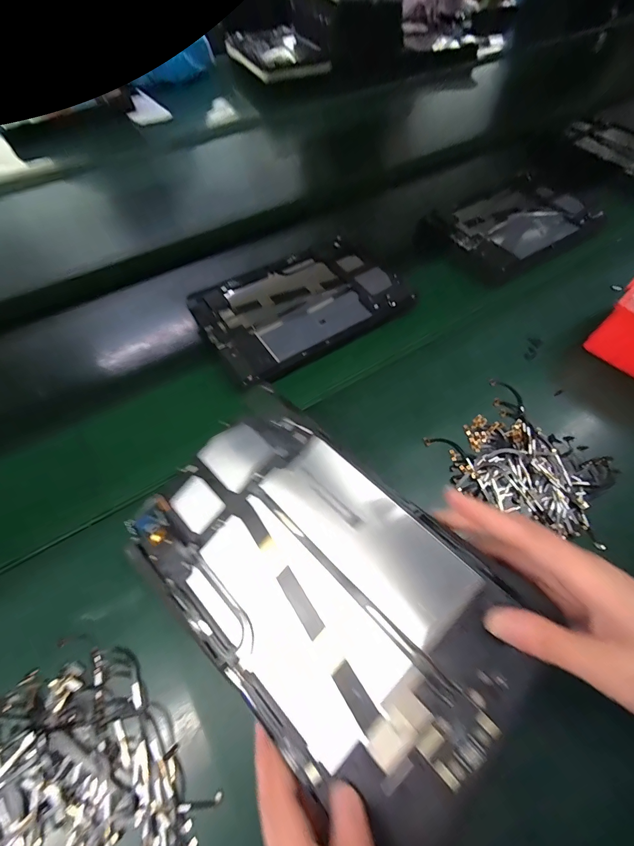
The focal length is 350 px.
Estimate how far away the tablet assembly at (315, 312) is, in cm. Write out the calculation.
Edges: (222, 360), (393, 272)
Actual span: about 23.2 cm
Span in pixels = sqrt((393 - 222)^2 + (360 - 272)^2) = 192 px
Distance = focal length * actual span / span in pixels = 350 * 23.2 / 192 = 42.3 cm
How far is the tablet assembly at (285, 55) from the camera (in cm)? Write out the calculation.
Edges: (231, 59), (319, 46)
Actual span: about 19.3 cm
Span in pixels = sqrt((319 - 231)^2 + (59 - 46)^2) = 89 px
Distance = focal length * actual span / span in pixels = 350 * 19.3 / 89 = 75.9 cm
